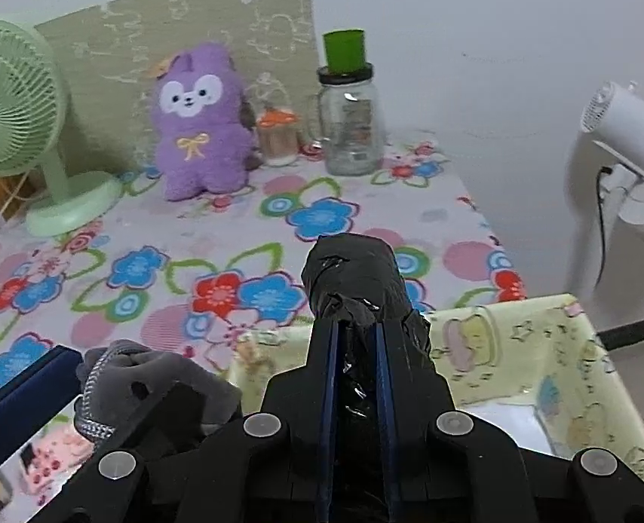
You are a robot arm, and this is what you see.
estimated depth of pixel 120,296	18 in
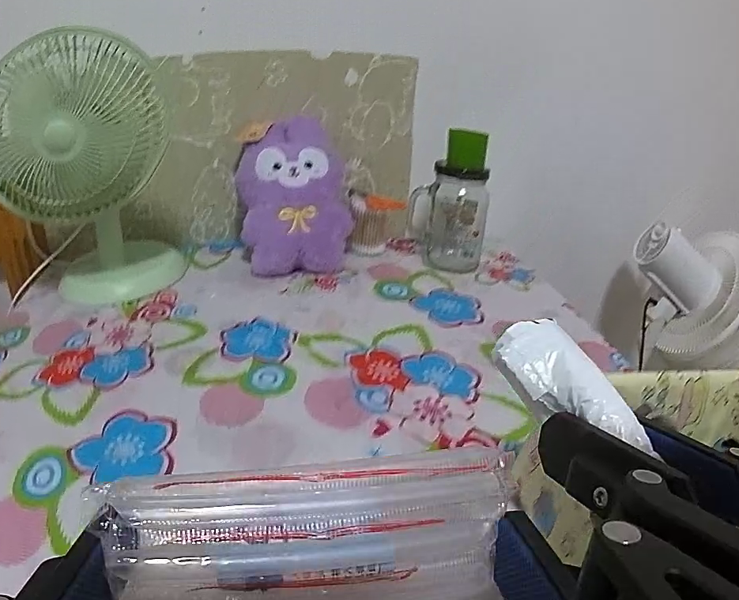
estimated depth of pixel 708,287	28 in
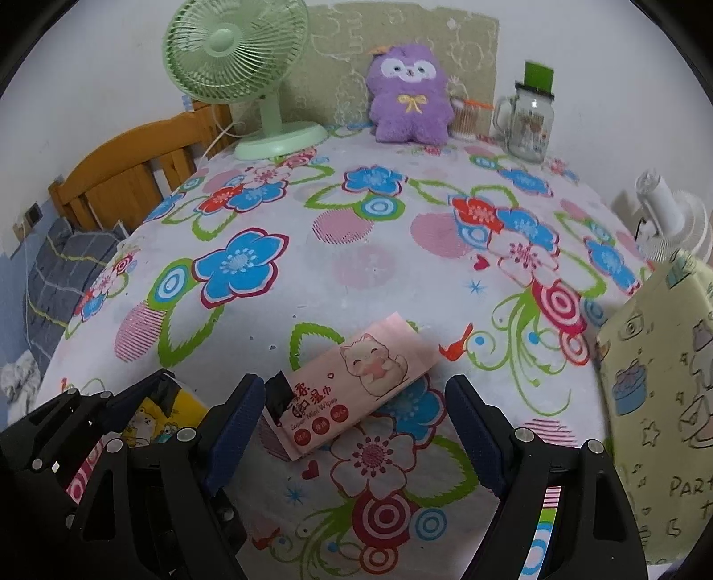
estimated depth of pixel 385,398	5 in
